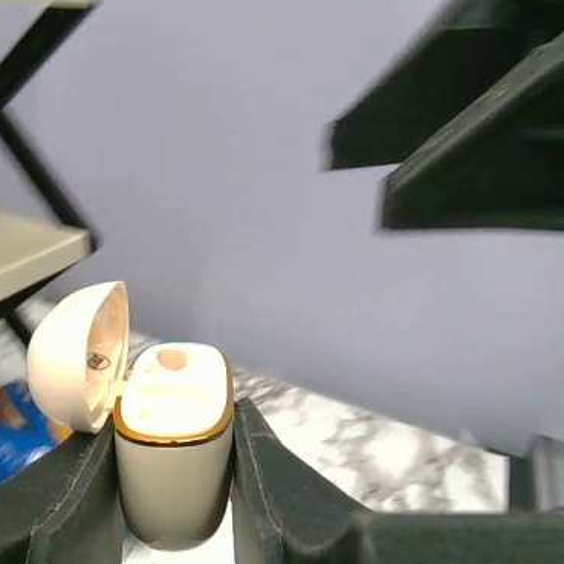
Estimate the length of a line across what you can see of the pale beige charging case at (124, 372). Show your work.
Physical size ~ 5.0 cm
Endpoints: (68, 296), (225, 507)
Size in the image = sqrt((225 - 68)**2 + (507 - 296)**2) = 263 px
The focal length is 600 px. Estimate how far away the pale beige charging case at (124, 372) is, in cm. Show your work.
Distance from the camera = focal length * physical size / size in the image = 600 * 5.0 / 263 = 11.4 cm
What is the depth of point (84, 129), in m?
0.812
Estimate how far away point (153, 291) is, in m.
0.876
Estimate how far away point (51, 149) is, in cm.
84.7
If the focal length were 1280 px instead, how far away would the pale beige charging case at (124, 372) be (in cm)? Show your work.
Distance from the camera = focal length * physical size / size in the image = 1280 * 5.0 / 263 = 24.3 cm
